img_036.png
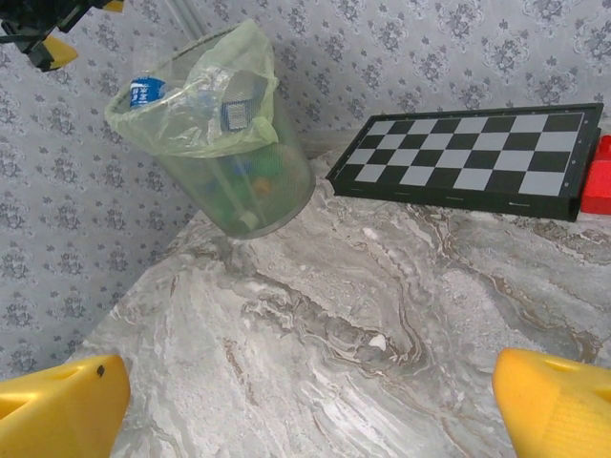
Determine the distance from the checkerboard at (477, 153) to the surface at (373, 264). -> 215 mm
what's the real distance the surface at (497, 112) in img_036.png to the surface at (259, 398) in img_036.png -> 532 mm
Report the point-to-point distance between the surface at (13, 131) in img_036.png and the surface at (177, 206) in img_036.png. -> 329 mm
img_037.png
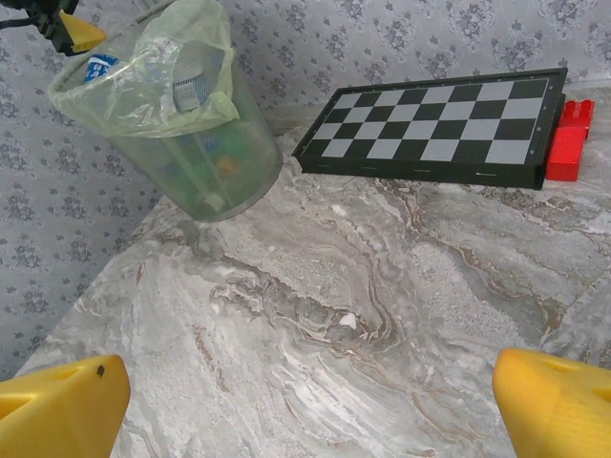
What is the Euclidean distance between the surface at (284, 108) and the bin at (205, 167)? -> 342 mm
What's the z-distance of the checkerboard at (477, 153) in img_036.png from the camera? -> 522 mm
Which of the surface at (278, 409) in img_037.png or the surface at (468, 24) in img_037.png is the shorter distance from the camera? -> the surface at (278, 409) in img_037.png
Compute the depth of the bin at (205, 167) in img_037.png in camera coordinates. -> 562 mm
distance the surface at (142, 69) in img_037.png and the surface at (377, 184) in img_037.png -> 339 mm
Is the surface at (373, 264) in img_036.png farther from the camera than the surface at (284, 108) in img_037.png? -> no
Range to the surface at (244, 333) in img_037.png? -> 476 mm
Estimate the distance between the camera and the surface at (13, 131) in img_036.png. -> 609 mm
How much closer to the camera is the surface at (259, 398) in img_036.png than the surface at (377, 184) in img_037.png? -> 98 mm
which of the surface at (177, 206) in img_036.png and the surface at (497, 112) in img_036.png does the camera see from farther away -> the surface at (177, 206) in img_036.png
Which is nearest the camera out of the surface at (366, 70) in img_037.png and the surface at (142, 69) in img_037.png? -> the surface at (142, 69) in img_037.png
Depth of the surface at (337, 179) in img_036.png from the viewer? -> 621 mm
